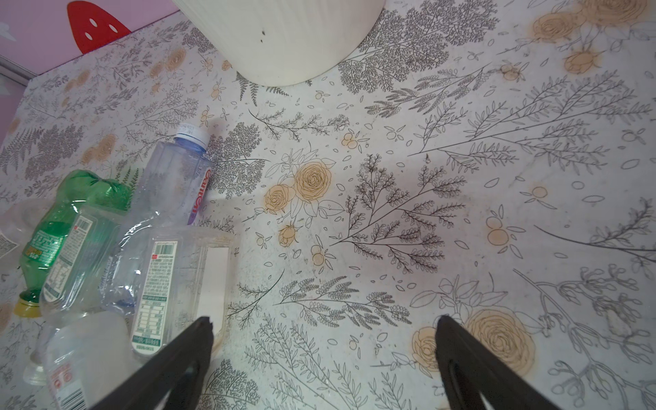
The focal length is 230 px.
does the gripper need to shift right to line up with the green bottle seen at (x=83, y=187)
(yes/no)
no
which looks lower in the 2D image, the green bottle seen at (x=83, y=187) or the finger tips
The finger tips are lower in the 2D image.
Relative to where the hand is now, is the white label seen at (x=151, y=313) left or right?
Looks like left.
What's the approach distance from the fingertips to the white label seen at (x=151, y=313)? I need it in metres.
Approx. 0.059 metres.
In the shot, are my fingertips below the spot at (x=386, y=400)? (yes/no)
No.
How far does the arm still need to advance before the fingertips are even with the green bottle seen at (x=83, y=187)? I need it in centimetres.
Close to 18.4 centimetres.
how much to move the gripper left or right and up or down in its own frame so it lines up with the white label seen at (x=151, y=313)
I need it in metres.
Move the gripper 0.129 metres left and 0.063 metres down.
